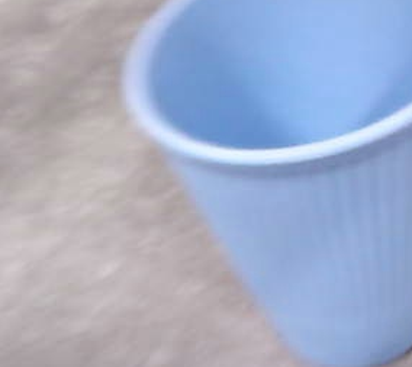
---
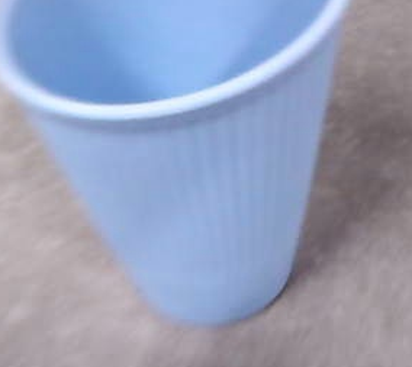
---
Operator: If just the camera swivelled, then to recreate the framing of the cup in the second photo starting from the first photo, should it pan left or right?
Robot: right
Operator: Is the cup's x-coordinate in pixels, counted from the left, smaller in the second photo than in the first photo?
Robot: yes
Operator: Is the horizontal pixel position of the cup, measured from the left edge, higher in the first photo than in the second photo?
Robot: yes
